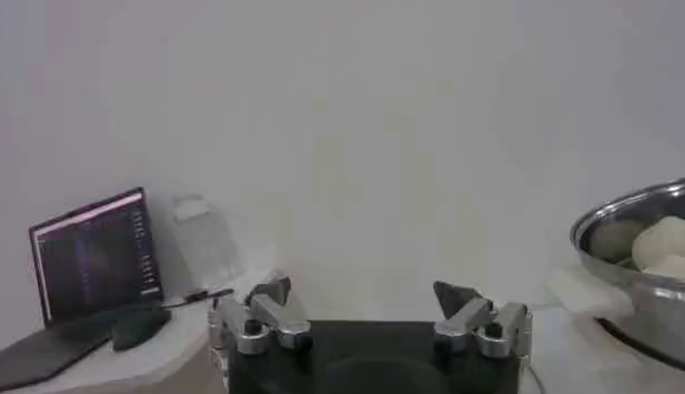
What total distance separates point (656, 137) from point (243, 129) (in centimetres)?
72.8

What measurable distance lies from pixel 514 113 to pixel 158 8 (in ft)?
2.42

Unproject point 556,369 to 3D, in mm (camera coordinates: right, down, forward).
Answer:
(303, 243, 513)

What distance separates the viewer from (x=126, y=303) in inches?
32.14

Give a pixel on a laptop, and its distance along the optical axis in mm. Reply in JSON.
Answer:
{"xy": [93, 259], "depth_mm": 848}

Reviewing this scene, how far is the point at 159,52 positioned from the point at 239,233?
1.381ft

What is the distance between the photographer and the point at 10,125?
0.90m

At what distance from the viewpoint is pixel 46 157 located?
2.919 feet

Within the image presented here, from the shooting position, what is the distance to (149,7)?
0.77 m

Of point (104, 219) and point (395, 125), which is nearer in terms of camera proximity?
point (395, 125)

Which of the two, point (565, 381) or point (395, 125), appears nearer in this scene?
point (565, 381)

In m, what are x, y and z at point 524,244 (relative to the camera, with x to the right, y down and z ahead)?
(0.330, 0.086, 0.660)

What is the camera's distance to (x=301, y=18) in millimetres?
687

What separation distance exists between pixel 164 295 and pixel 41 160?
46.5cm

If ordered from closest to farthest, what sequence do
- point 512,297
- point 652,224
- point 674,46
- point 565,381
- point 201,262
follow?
point 652,224
point 565,381
point 674,46
point 512,297
point 201,262

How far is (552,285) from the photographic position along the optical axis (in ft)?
1.15

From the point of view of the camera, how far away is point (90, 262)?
851 mm

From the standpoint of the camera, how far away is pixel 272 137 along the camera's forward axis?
74.3 centimetres
